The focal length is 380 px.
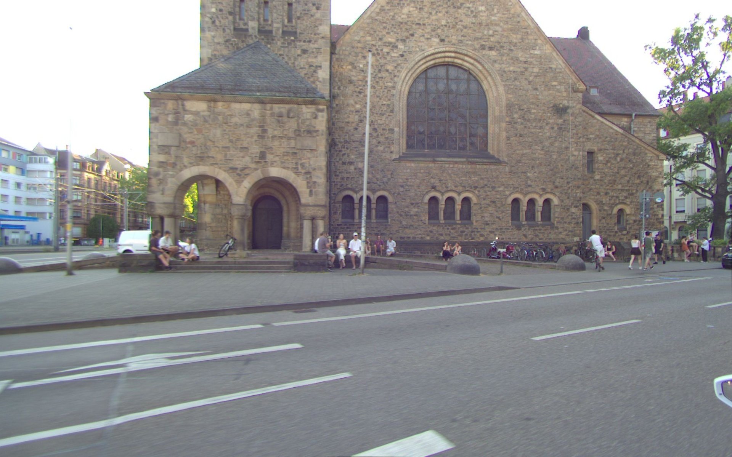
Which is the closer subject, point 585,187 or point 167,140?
point 167,140

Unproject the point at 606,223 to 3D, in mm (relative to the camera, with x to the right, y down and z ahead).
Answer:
(15968, -505, 25239)

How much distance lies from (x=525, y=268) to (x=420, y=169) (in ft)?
30.1

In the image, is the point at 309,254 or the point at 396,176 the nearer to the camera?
the point at 309,254

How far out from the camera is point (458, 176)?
23.3 m

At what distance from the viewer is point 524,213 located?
2418 cm

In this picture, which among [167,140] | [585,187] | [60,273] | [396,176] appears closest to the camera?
[60,273]

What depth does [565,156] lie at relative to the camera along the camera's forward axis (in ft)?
78.8

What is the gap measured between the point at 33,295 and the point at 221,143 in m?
8.36

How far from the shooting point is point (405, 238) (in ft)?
74.8

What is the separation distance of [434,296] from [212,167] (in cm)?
1041

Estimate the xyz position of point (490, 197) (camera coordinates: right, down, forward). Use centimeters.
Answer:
(762, -203, 2355)

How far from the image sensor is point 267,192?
843 inches

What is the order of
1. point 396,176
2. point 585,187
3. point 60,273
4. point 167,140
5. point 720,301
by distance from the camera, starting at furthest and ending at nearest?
point 585,187
point 396,176
point 167,140
point 60,273
point 720,301

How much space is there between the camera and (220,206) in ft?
66.4

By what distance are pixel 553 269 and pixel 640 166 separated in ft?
48.7

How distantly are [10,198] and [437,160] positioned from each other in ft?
297

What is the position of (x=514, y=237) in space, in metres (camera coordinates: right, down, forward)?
(9.15, 0.38, 23.53)

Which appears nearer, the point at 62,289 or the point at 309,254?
the point at 62,289

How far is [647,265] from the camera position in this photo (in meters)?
18.3

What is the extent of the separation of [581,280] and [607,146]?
16.5 m

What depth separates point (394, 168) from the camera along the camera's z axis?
22865 mm

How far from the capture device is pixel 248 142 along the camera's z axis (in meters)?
15.1
